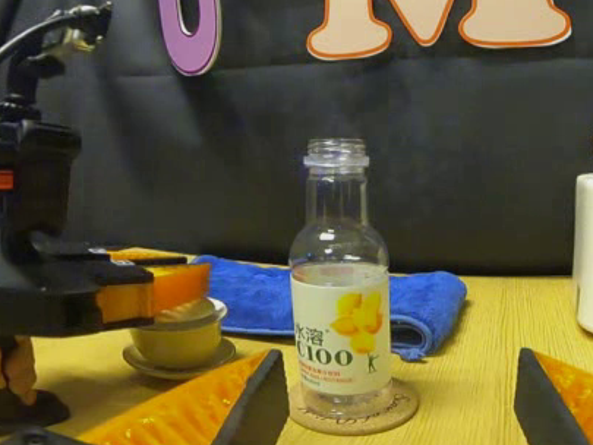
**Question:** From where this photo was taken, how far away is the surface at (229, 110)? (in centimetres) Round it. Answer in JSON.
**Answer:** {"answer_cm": 75}

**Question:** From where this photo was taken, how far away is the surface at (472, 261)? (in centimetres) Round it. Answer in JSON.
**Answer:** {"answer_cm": 63}

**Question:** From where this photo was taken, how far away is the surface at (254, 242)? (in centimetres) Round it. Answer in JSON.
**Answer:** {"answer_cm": 79}

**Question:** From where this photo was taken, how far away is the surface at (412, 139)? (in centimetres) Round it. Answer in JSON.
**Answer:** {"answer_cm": 62}

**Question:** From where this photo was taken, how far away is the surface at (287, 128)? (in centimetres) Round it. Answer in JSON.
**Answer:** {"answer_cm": 71}

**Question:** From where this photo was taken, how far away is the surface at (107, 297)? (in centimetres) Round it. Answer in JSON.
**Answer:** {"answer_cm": 27}

